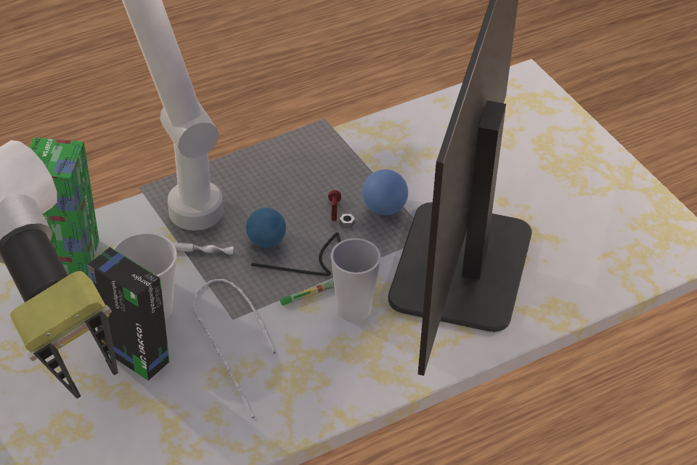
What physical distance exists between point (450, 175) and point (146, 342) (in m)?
0.467

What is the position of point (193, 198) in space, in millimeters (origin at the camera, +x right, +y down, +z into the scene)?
(-219, -48, 1934)

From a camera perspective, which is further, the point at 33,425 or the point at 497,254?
the point at 497,254

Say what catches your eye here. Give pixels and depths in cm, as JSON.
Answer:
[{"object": "monitor", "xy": [467, 208], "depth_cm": 178.6}, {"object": "ball", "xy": [266, 227], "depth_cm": 189.9}]

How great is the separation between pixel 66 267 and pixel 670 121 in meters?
1.811

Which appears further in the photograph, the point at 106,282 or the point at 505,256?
the point at 505,256

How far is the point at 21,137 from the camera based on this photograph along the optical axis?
3.156 m

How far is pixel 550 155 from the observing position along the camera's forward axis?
2.092 m

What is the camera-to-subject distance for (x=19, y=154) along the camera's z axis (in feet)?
4.816

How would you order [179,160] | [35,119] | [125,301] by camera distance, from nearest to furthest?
[125,301]
[179,160]
[35,119]

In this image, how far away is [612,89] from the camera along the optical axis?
130.95 inches

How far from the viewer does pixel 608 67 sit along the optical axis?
11.106 feet

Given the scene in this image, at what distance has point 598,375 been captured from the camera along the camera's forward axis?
105.74 inches

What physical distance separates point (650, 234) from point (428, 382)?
0.434 metres

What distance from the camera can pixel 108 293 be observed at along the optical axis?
1.694 metres

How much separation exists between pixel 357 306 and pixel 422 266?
0.137 meters

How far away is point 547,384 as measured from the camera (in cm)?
266.8

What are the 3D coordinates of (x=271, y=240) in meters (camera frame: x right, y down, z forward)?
(-0.108, 0.011, 1.907)
